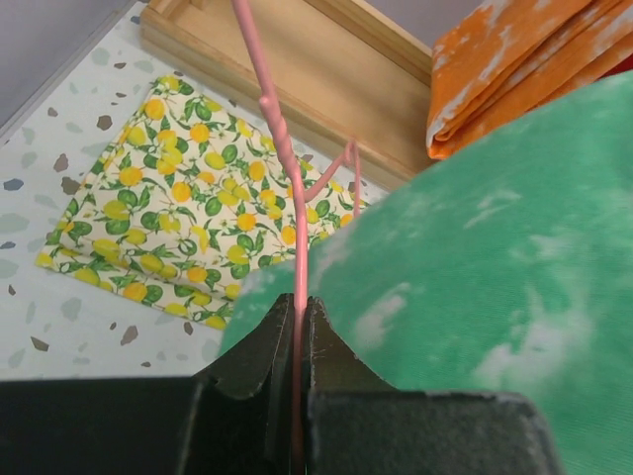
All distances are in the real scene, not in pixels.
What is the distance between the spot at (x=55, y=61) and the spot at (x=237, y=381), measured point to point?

50.5 cm

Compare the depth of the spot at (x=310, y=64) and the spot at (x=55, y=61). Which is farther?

the spot at (x=310, y=64)

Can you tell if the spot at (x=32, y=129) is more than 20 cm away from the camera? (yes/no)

yes

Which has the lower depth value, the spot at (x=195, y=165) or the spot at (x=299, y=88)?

the spot at (x=195, y=165)

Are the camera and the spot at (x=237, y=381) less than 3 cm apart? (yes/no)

no

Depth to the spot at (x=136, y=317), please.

38.4 cm

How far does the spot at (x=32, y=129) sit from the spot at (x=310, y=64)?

35.0 cm

